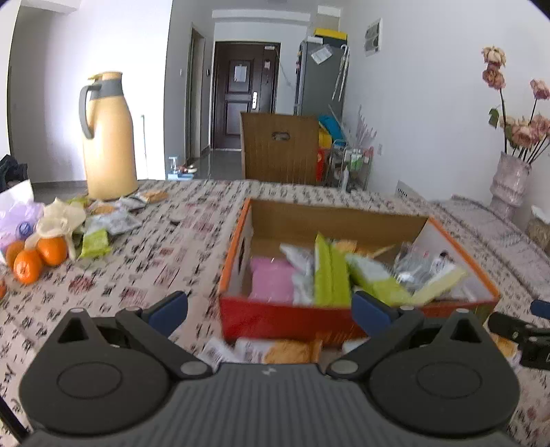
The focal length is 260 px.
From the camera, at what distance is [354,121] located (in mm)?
2378

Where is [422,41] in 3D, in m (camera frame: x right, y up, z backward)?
(0.927, 1.152, -1.041)

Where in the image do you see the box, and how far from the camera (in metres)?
(288, 319), 0.214 metres

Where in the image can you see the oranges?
(37,258)

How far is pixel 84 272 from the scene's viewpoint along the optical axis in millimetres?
304

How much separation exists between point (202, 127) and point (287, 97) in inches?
64.26

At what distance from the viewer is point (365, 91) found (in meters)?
2.05

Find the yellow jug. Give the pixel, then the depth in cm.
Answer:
(106, 137), 46.9 cm

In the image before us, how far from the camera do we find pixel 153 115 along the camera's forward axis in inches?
91.54

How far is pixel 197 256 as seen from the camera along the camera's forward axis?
0.37 metres

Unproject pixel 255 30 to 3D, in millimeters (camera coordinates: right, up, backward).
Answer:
(-271, 3535, -3535)

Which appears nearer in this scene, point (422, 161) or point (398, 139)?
point (422, 161)

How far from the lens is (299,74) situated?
2643 millimetres

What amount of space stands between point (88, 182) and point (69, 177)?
3069 millimetres

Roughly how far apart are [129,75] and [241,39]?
2.53m

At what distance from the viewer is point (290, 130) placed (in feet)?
3.83

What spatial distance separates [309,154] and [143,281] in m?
1.07

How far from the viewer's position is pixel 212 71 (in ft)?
12.77

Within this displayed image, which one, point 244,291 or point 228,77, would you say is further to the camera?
point 228,77

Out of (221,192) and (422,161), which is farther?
(422,161)
